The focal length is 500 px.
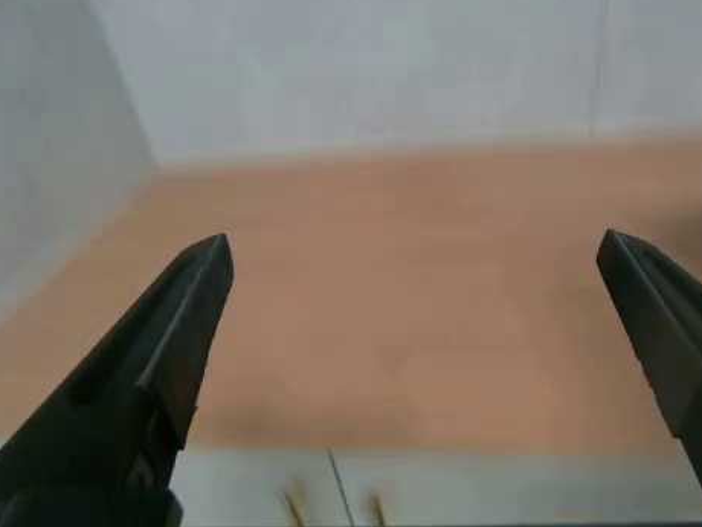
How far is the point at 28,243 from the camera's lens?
0.678 m

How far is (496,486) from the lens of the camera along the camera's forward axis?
0.392 metres

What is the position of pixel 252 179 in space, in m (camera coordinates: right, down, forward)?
(-0.153, -0.132, 0.784)

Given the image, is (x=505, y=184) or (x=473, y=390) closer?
(x=473, y=390)

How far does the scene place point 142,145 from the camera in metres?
0.914

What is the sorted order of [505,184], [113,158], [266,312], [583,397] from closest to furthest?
[583,397] → [266,312] → [505,184] → [113,158]

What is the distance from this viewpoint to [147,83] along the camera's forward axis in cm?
84.7

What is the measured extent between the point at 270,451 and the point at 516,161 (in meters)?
0.533

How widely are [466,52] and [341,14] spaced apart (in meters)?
0.197

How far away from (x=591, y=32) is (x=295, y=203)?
50.3 cm

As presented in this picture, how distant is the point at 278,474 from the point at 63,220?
1.766 feet

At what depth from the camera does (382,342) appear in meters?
0.450

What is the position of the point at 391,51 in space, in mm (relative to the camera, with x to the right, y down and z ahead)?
(64, -328, 759)

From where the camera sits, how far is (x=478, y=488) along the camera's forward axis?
0.396 m

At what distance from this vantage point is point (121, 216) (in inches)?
29.39

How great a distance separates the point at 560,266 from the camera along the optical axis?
0.498 m

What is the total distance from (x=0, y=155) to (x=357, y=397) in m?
0.561

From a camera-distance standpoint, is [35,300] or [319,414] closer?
[319,414]

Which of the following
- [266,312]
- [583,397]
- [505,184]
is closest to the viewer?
[583,397]

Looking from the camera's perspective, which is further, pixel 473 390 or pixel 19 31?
pixel 19 31

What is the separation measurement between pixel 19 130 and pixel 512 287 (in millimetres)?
654

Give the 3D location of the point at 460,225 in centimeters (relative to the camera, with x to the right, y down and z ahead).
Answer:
(13.2, -4.6, 58.7)

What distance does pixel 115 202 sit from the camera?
31.03 inches
